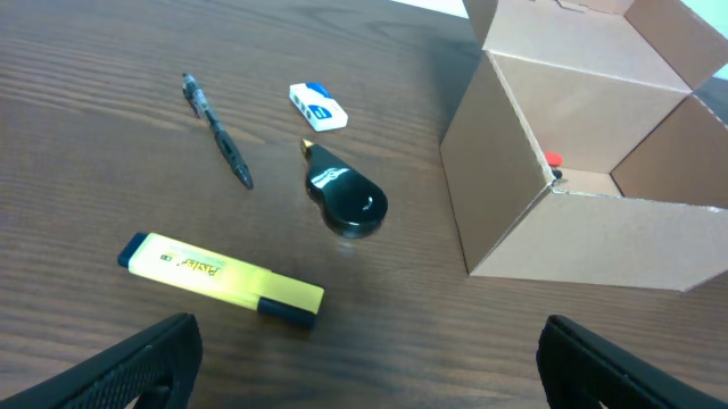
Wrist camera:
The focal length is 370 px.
I'd like the distance from the camera to the pen at (196, 98). Answer: 30.3 centimetres
Would the highlighter at (171, 261) make it through a 1 centimetre-wide passage? (Y/N) Answer: N
which one is more distant the highlighter at (171, 261) or the eraser at (322, 111) Answer: The eraser
